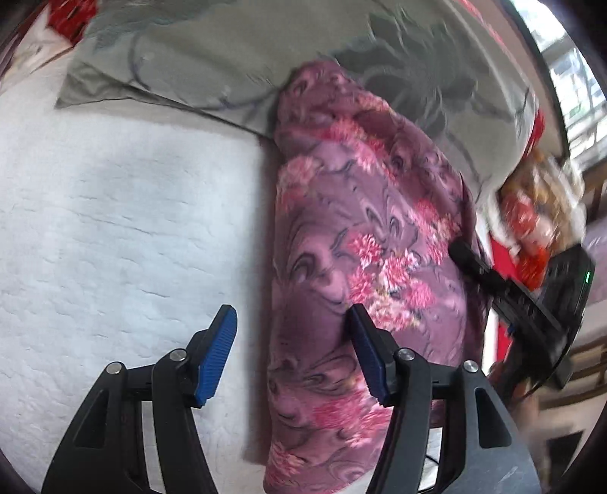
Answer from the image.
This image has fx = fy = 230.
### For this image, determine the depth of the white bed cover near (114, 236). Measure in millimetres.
118 mm.

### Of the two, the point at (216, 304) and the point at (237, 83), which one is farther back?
The point at (237, 83).

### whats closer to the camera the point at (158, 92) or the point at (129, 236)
The point at (129, 236).

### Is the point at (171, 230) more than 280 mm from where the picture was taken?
No.

